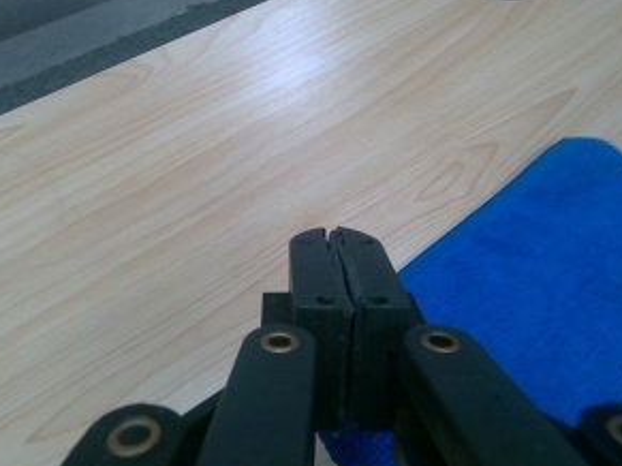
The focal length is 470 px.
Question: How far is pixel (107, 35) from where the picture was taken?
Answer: Depth: 49.8 inches.

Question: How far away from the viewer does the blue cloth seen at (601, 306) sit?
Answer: 7.7 inches from the camera.

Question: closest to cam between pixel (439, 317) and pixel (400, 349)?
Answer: Pixel (400, 349) is in front.

